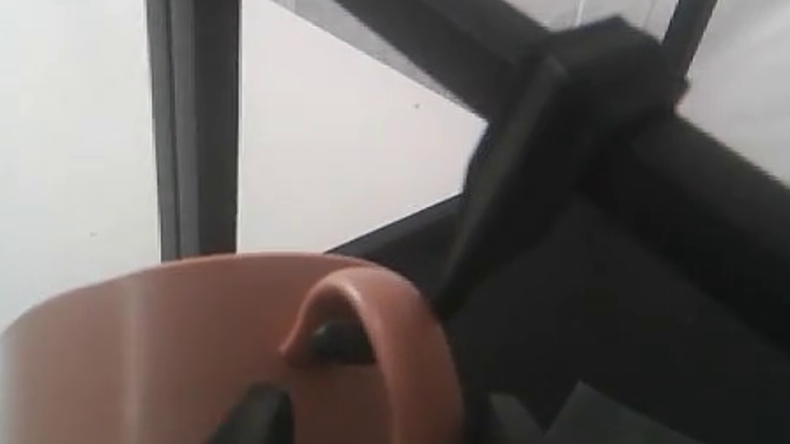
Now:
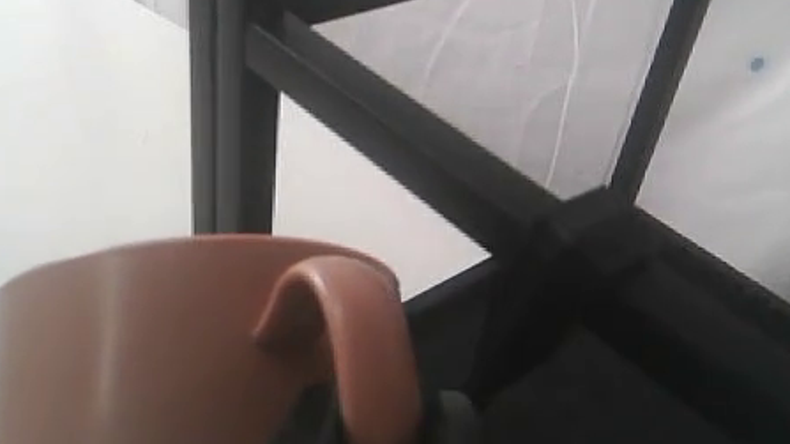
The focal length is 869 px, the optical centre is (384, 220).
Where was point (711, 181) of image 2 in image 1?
[729, 107]
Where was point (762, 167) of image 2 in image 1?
[784, 92]
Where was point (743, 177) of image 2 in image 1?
[763, 103]
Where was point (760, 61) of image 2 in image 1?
out of view
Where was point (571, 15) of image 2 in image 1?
out of view
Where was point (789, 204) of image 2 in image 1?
out of view
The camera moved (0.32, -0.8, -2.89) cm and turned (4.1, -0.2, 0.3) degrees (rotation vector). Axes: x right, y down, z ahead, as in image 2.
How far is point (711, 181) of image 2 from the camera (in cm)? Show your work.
Match in image 1: (729, 107)
Lens distortion: small
Corrected for the turn = (729, 107) rotated by (-4.1, 0.2, -0.3) degrees = (730, 168)
Disparity in x = 730 - 711 = 19 px
Pixels from centre = 730 - 384 = 346 px
Depth = (focal length * move right - pixels from centre * move ahead) / disparity = (869 * 0.32 - 346 * (-2.89)) / 19 = (278.08 - (-999.94)) / 19 = 1278.02 / 19 = 67.3 cm
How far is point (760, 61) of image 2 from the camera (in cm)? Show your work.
Match in image 1: out of view, so can't triangulate
Depth by eye: about 60.4 cm
